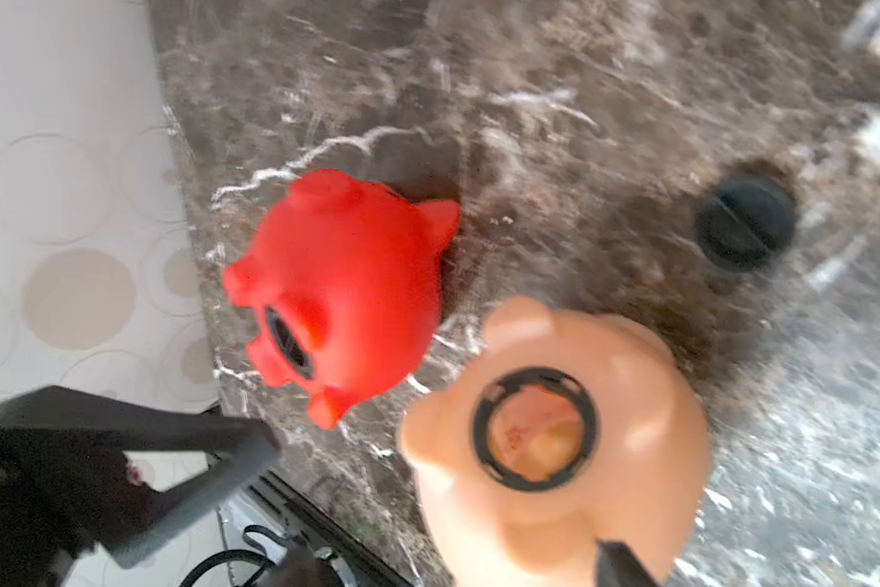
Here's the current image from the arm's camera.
Q1. Would the hand remain short of the red plastic piggy bank following a 60 mm forward move along its axis? (yes/no)
A1. Yes.

Q2. The red plastic piggy bank, relative to the gripper: left side or right side? Use a full sentence.
A2. To line up with the red plastic piggy bank, the gripper must shift left.

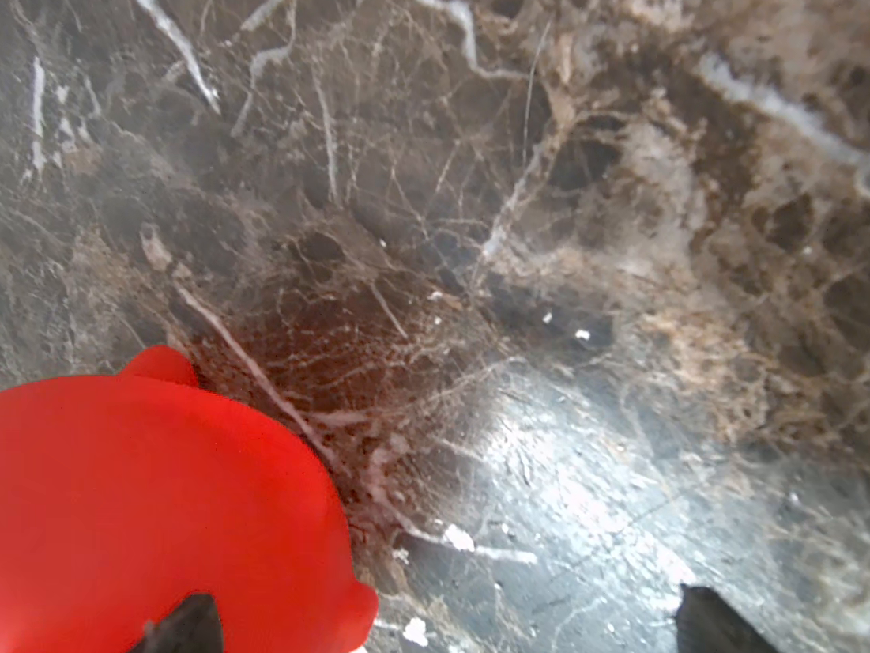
Q3. The red piggy bank, relative to the gripper: left side or right side? Use a full sentence.
A3. To line up with the red piggy bank, the gripper must shift left.

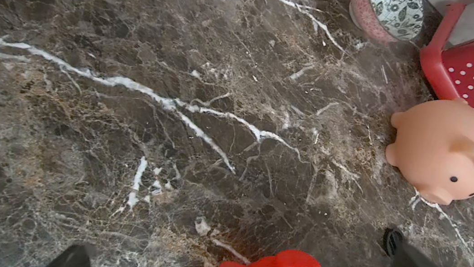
Q4. The pale pink piggy bank, relative to the gripper: left side or right side? Use a full sentence.
A4. To line up with the pale pink piggy bank, the gripper must shift right.

